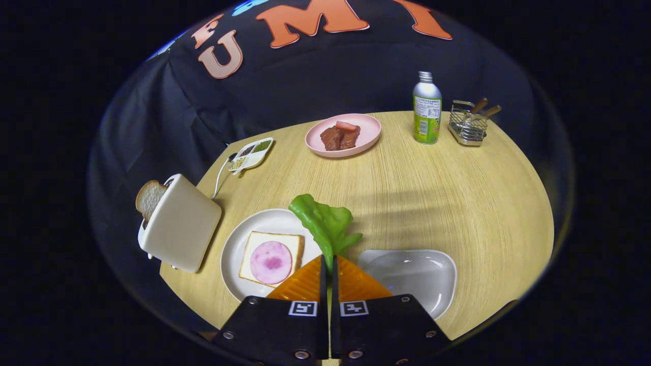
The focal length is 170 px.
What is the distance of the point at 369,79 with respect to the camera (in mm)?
450

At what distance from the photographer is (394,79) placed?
0.422 m

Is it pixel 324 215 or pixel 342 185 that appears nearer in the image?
pixel 324 215

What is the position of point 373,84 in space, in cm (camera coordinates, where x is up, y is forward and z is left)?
(42.8, 46.3, -15.1)

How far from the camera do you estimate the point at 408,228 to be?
22.4 centimetres

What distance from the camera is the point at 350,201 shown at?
290 millimetres

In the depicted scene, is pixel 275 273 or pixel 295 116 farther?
pixel 295 116

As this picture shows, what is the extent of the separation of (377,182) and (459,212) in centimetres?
16.2

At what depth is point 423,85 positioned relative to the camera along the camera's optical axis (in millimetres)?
219

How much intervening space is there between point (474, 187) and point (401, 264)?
0.213 m

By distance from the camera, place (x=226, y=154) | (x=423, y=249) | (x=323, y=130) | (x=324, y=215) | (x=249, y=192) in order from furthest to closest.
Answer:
(x=226, y=154) > (x=323, y=130) > (x=249, y=192) > (x=423, y=249) > (x=324, y=215)

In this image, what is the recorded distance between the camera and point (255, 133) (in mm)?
855

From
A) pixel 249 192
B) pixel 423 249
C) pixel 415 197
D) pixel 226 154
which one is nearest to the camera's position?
pixel 423 249

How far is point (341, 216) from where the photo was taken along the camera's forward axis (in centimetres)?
17.8

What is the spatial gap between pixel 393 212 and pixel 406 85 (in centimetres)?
51.8

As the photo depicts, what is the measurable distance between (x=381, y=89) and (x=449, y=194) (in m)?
0.481

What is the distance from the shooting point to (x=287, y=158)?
0.444m

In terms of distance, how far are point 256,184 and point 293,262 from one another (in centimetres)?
27.6

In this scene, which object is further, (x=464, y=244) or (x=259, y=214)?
(x=259, y=214)

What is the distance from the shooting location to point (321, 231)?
146 millimetres

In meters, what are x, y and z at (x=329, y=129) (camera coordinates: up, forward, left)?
(0.191, 0.434, 0.001)

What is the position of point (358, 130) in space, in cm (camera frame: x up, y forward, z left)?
(17.9, 41.4, -7.5)

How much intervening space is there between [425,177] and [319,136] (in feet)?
1.032
